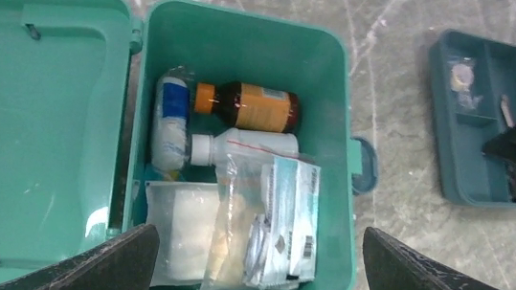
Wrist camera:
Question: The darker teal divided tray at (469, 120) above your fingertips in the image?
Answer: Yes.

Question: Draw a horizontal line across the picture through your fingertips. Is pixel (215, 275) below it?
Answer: Yes.

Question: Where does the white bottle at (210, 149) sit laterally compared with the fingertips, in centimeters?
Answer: About 6 cm left.

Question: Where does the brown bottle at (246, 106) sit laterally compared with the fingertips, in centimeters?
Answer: About 3 cm left.

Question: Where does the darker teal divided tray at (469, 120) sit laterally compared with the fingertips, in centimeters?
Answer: About 24 cm right.

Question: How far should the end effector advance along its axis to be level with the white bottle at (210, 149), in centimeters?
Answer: 17 cm or so.

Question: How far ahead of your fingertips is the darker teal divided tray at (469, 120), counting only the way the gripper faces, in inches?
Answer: About 12 in along the axis.

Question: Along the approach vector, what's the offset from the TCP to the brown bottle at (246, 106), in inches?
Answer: 8 in more.

